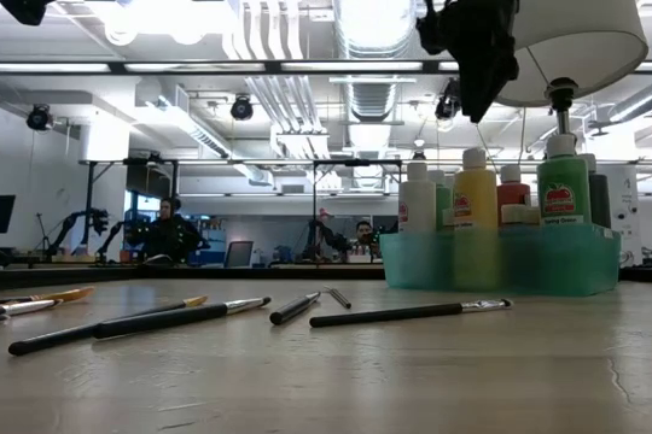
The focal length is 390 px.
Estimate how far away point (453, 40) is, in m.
0.494
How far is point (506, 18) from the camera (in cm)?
44.5
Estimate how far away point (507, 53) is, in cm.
51.1
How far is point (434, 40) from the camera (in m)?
0.487
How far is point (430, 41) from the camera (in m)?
0.489
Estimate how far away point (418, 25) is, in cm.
47.6
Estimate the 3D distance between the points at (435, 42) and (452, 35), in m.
0.022
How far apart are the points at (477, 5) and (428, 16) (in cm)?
8.9
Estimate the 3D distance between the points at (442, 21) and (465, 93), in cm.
8.6
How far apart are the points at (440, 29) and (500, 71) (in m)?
0.124
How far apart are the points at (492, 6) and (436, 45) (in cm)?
12.6
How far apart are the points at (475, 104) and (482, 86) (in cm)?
2.1
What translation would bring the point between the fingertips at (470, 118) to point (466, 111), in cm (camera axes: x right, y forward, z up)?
-1.1, -2.3, 0.3
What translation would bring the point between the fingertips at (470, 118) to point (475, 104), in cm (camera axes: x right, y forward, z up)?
-0.3, -3.0, 0.9
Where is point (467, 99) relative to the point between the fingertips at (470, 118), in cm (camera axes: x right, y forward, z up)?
-1.0, -2.7, 1.5
